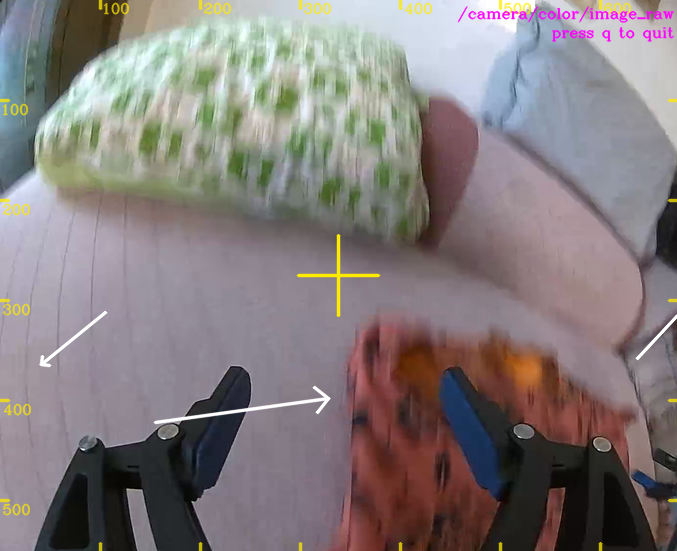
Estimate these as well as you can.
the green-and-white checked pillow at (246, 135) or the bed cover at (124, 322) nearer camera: the bed cover
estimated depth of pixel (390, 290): 346 mm
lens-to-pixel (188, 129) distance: 233 mm
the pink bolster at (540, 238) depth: 435 mm
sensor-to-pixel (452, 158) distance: 423 mm
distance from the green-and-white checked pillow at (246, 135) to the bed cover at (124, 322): 199 mm
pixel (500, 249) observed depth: 450 mm
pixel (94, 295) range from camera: 199 mm
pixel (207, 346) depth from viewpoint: 219 mm
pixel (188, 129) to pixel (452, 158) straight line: 374 mm
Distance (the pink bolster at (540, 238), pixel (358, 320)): 377 mm
